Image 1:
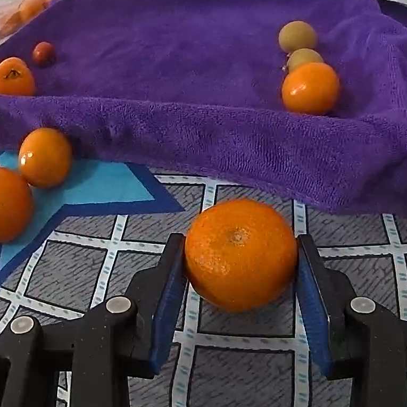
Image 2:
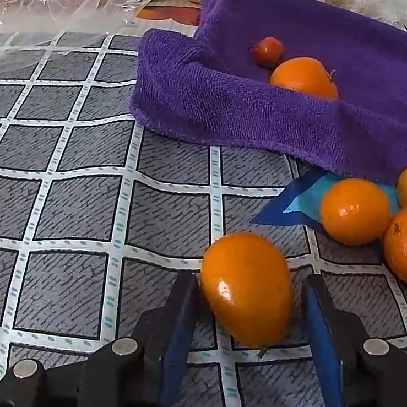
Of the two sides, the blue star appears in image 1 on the left.
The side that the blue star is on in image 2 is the right.
